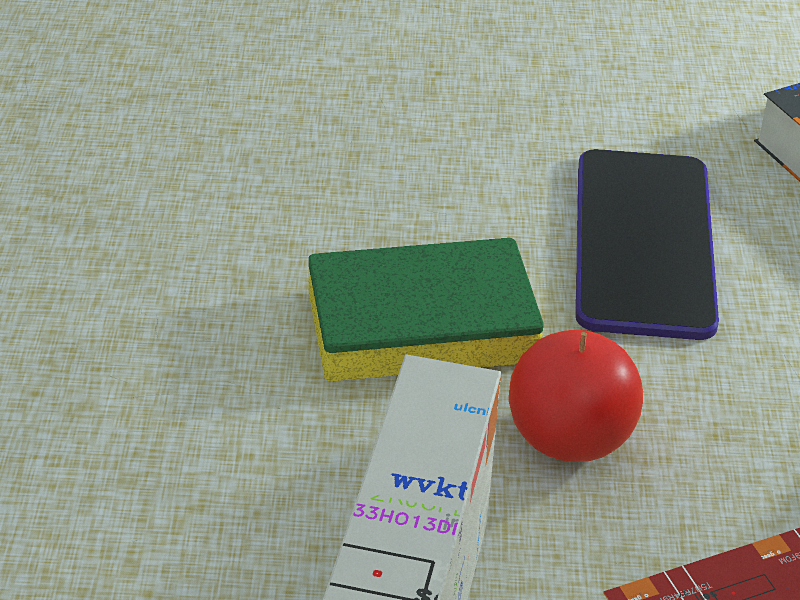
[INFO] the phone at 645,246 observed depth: 88 cm.
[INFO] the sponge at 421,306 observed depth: 81 cm.
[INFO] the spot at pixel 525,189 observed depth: 93 cm.
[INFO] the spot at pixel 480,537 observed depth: 72 cm.
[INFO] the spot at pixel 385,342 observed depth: 79 cm.
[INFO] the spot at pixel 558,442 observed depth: 74 cm.
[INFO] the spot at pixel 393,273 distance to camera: 83 cm.
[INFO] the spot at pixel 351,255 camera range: 84 cm.
